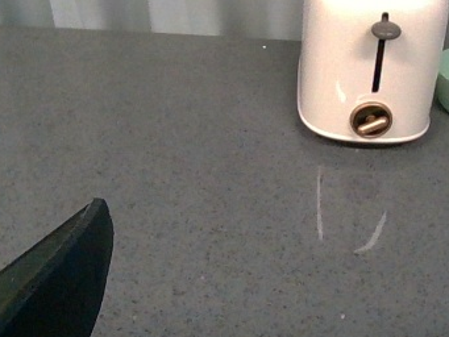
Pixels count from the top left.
Query: How far apart are the fingertips and the cream toaster, in meters?
Result: Approximately 0.357 m.
